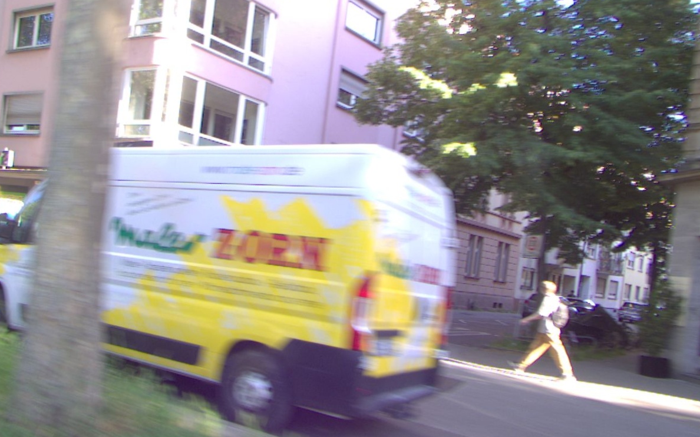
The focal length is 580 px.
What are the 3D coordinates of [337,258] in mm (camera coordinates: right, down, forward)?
(-109, 310, 4586)

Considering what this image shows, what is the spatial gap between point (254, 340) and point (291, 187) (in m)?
1.28

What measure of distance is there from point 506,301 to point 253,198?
31.8 meters

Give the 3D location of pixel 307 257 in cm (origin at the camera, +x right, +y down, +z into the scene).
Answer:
(-35, 31, 467)

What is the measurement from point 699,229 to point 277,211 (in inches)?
441

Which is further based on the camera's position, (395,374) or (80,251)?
(395,374)

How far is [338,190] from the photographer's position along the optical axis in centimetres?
471

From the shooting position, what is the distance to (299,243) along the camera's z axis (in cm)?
475

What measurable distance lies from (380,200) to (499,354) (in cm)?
1152

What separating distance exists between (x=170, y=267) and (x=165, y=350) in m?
0.75

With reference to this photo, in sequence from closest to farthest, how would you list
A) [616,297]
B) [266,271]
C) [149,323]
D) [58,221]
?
1. [58,221]
2. [266,271]
3. [149,323]
4. [616,297]

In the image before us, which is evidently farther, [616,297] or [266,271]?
[616,297]

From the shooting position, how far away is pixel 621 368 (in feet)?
46.3

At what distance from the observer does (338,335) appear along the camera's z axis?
4.45 m

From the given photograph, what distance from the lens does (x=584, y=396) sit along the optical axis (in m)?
9.70

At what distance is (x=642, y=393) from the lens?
10.4 metres

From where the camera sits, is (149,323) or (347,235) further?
(149,323)

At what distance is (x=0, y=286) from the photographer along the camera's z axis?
654 centimetres

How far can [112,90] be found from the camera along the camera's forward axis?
3577mm

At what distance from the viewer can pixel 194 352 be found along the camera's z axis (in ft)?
16.5

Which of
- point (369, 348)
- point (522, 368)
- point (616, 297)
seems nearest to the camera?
point (369, 348)

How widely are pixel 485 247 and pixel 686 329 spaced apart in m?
19.8

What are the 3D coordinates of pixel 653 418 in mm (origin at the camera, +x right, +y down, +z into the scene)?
(4317, 2766, 8563)
